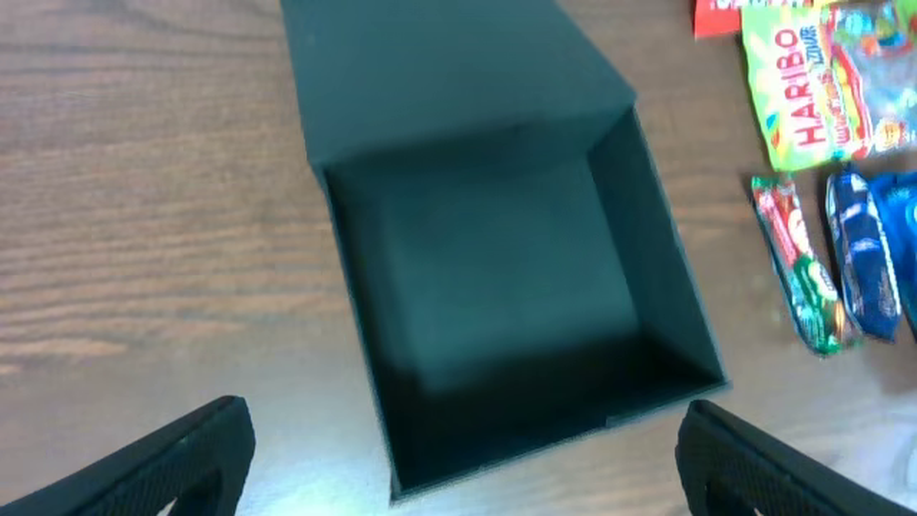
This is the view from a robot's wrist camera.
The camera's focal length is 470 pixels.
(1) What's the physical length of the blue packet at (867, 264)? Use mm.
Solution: 134
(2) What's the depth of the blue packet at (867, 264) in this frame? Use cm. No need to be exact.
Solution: 35
